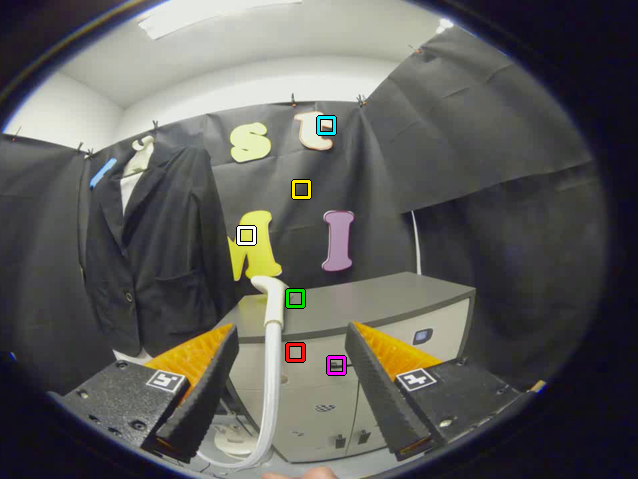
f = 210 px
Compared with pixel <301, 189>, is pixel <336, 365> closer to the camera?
yes
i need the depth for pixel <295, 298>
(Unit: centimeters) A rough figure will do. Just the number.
48
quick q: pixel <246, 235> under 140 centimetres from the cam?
yes
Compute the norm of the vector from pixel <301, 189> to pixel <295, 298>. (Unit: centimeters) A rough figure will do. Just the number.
54
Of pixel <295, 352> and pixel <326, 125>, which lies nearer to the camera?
pixel <295, 352>
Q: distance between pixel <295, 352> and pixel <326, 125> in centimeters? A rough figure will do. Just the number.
102
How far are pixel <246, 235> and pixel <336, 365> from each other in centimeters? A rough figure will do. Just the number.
69
